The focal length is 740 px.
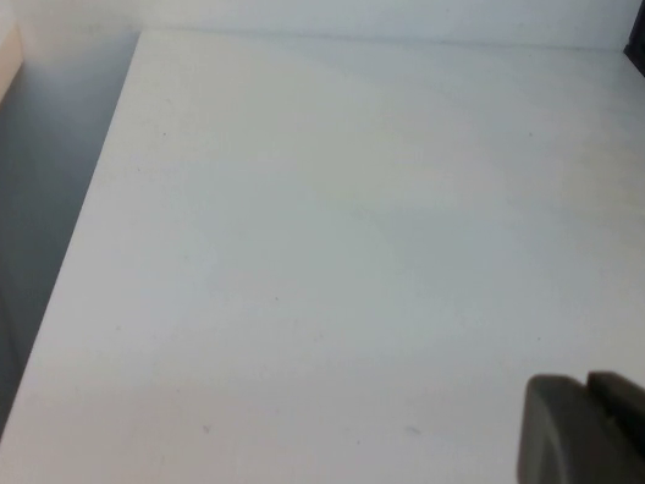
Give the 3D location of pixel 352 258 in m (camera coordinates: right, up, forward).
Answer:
(0.015, -0.008, 0.370)

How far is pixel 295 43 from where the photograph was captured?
55.8 cm

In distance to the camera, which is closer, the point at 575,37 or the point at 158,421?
the point at 158,421

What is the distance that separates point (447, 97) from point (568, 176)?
0.352ft

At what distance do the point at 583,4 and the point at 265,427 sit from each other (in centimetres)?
44.6

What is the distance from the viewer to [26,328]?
74.2 centimetres

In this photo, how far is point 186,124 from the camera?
452 millimetres

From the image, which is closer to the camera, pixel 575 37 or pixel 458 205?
pixel 458 205

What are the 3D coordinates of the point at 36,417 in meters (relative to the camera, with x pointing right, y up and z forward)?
(-0.108, -0.066, 0.275)

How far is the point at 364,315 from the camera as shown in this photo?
1.112 ft

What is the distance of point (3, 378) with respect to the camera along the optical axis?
686 mm

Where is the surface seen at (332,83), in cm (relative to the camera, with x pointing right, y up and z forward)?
(0.7, 11.0, 51.4)

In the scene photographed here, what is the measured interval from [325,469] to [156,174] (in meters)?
0.203

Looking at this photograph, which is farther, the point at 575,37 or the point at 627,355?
the point at 575,37

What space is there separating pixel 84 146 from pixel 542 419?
56.7 centimetres

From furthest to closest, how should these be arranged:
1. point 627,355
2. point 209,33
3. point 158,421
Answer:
point 209,33
point 627,355
point 158,421

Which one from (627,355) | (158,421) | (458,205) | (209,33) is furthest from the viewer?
(209,33)

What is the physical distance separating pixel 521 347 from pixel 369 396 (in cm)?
7.8

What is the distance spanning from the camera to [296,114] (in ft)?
1.560

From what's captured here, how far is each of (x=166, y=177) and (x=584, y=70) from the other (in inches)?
13.49

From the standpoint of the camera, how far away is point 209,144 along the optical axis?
437 mm

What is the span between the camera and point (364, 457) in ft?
0.919

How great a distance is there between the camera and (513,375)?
12.64 inches
